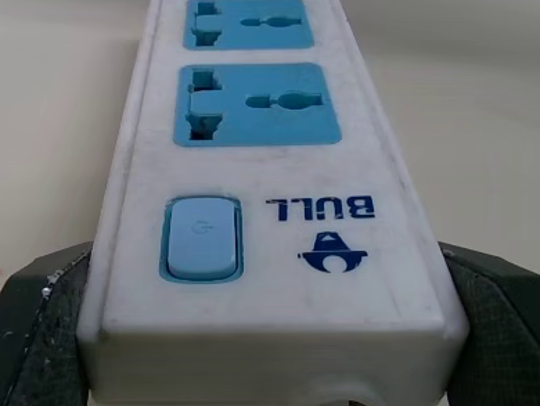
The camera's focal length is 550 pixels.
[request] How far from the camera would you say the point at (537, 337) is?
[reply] 0.068 m
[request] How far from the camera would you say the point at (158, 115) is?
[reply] 0.112 m
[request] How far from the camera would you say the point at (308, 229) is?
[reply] 0.088 m
